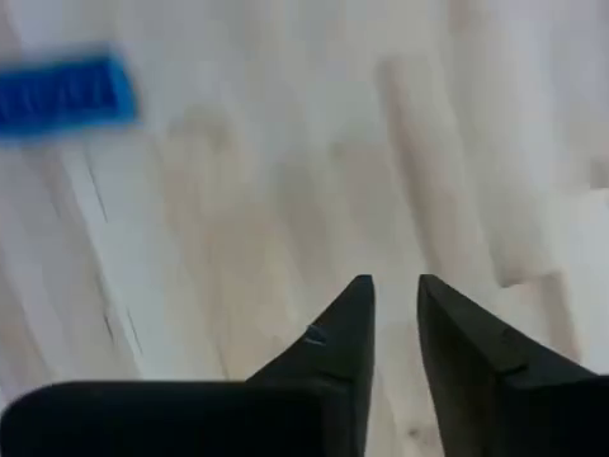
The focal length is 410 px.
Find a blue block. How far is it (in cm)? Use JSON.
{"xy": [38, 99], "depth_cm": 19.7}
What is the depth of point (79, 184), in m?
0.205
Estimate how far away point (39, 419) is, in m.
0.034
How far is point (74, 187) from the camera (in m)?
0.205
